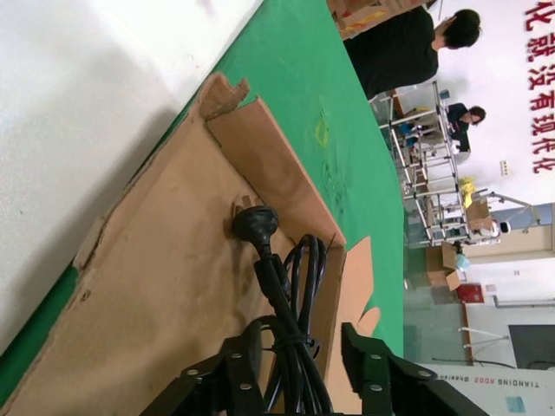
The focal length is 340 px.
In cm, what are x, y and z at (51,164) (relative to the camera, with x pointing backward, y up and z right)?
(-17.2, 2.4, -11.7)

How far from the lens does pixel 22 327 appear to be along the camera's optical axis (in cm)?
15.0

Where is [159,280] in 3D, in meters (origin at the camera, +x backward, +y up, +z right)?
(-0.208, -0.043, -0.074)

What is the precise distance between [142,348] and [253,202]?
15.2 centimetres

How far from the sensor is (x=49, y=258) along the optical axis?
0.16 m

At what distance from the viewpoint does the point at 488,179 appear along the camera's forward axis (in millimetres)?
5441

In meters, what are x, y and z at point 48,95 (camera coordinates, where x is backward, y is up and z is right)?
(-0.177, 0.060, -0.122)

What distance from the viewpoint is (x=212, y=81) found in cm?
22.1

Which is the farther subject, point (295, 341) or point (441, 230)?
point (441, 230)

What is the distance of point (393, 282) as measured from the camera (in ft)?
2.13

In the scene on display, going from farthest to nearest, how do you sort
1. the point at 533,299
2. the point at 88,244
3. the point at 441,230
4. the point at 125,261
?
the point at 533,299
the point at 441,230
the point at 125,261
the point at 88,244

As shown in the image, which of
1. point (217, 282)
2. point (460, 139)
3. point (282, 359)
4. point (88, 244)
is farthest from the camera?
point (460, 139)

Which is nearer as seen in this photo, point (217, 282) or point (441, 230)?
point (217, 282)

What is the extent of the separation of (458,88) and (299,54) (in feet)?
17.32

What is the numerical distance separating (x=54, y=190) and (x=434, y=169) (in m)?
5.11

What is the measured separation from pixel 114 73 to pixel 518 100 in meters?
5.90

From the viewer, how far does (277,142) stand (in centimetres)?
26.0

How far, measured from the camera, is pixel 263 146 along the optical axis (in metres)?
0.27

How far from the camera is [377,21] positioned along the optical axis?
5.521ft

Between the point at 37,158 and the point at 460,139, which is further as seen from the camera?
the point at 460,139

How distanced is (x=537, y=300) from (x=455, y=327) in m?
1.73

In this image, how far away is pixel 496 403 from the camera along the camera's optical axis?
181.8 cm

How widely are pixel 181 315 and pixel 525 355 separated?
701.9 cm
